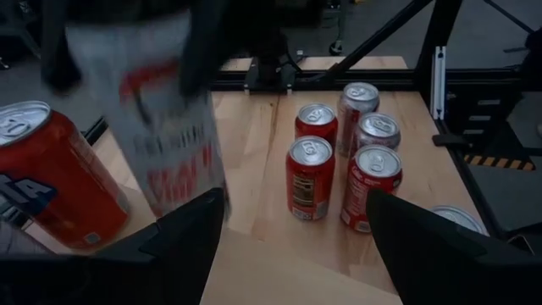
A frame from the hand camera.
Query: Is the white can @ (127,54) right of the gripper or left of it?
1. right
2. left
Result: 2.
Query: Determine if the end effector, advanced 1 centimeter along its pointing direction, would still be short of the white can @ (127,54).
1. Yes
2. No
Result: 1.
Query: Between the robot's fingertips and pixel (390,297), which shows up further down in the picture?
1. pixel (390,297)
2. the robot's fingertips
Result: 1.
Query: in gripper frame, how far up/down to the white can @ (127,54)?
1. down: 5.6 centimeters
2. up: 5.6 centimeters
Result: 2.
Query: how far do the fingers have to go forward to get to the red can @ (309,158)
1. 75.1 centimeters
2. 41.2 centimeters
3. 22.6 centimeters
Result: 3.
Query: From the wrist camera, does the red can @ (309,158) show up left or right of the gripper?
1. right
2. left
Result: 1.
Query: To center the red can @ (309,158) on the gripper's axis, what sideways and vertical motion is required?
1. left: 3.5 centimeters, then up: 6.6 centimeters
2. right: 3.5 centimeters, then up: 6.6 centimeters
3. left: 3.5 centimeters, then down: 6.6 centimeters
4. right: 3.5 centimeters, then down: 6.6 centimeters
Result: 4.
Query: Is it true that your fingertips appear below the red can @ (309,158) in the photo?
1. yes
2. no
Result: 1.
